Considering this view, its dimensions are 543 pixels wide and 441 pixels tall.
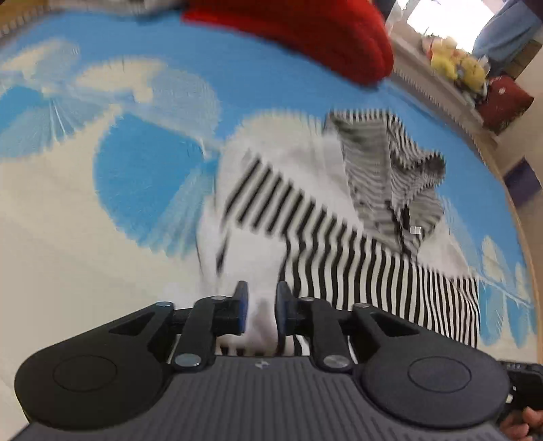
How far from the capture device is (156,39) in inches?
16.25

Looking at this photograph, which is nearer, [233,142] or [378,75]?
[233,142]

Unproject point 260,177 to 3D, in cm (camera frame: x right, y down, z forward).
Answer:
(-0.6, -5.4, 28.3)

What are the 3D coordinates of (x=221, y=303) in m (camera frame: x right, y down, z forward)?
(-0.018, 0.032, 0.100)

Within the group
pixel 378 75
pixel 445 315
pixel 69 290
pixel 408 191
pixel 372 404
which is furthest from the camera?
pixel 378 75

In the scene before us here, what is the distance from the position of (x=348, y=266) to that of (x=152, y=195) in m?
0.234

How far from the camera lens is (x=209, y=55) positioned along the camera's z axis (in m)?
0.431

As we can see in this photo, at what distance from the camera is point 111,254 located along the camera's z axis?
8.41 inches

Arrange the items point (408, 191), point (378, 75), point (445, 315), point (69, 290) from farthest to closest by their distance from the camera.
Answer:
point (378, 75), point (408, 191), point (445, 315), point (69, 290)

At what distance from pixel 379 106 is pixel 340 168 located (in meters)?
0.404

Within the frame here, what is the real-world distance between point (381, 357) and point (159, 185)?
271mm

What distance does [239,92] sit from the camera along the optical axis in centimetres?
39.7

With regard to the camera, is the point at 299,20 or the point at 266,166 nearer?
the point at 266,166

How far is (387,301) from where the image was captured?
275 millimetres

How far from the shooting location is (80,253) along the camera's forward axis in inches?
7.92

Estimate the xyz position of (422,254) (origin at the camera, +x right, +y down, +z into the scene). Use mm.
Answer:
(248, 47, 341)

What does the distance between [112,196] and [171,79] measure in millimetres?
250

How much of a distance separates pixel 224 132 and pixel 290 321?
0.998 ft

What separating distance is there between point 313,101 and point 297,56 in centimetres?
21.3

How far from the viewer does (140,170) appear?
0.266 metres

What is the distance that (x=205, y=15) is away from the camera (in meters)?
0.484

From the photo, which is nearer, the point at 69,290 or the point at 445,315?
the point at 69,290

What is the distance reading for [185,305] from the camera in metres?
0.219
